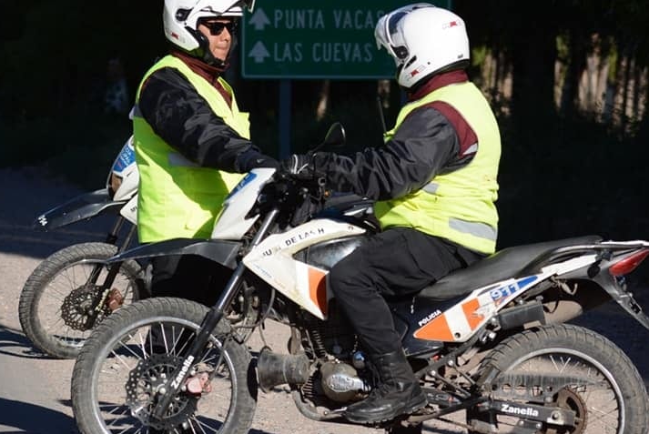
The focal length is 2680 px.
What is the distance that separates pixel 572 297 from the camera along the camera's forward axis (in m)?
10.8

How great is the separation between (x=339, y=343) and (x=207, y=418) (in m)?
1.41

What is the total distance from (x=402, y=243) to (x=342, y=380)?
1.93ft

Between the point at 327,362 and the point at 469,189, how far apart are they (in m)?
0.89

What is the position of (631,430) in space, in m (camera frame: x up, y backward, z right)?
(-0.83, -10.39, 1.19)

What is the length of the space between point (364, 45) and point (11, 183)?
22538mm

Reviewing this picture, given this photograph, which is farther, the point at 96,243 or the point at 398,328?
the point at 96,243

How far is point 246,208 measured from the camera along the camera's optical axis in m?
10.6

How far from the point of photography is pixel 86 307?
1582 cm

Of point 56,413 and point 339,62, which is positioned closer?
point 56,413

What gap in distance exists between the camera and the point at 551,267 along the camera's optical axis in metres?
10.4

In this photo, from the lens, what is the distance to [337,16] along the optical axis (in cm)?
2880

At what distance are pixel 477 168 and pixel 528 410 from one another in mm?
974

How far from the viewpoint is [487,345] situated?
10.8 m

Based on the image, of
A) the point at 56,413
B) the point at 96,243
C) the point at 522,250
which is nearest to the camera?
the point at 522,250

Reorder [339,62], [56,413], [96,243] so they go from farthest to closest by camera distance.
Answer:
1. [339,62]
2. [96,243]
3. [56,413]

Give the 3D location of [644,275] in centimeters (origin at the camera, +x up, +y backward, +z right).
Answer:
(-51, -2358, 282)

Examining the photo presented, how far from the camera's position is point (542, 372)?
10.6 m

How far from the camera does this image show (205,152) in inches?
422

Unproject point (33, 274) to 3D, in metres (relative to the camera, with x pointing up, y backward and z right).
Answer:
(-0.35, -16.39, -1.79)

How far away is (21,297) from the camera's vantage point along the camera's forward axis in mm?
16241

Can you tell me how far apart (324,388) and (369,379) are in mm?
180
